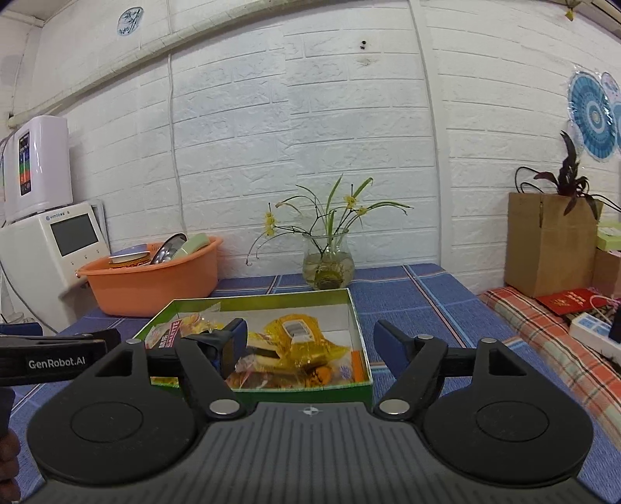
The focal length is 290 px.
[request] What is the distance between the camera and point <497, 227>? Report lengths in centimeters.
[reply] Depth: 66.6 cm.
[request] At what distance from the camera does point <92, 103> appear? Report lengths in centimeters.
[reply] Maybe 64.0 cm.
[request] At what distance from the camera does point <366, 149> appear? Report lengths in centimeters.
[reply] Roughly 64.9 cm from the viewpoint.
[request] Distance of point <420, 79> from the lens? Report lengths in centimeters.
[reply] That's 59.1 cm.
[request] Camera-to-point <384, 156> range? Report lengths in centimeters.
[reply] Roughly 65.0 cm from the viewpoint.
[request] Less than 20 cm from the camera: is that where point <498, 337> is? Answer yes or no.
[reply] No
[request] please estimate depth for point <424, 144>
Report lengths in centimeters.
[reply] It's about 63.4 cm away.
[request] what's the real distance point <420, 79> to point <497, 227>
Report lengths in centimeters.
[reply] The distance is about 43.7 cm.
